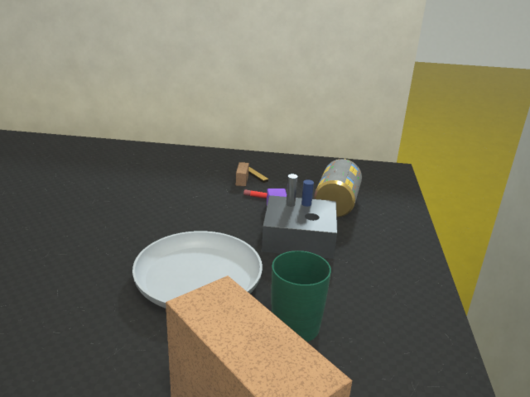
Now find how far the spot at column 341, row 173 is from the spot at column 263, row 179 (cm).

about 18.6cm

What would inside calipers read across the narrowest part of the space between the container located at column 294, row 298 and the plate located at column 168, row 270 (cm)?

about 4.1cm

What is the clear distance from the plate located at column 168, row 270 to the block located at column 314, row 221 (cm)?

about 2.9cm

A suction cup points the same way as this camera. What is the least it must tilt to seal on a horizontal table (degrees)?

about 62 degrees

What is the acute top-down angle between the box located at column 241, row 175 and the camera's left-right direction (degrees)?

about 86 degrees

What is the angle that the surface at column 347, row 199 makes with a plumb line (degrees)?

about 0 degrees

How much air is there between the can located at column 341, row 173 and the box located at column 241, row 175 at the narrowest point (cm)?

about 15.0cm

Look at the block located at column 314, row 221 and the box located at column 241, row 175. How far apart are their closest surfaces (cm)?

about 13.5cm

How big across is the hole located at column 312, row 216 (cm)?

about 2.4cm

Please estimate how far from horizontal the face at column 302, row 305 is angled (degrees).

about 88 degrees

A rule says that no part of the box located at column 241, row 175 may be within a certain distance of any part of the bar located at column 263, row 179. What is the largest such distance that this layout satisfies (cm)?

about 0.6cm

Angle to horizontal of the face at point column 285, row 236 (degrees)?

about 90 degrees

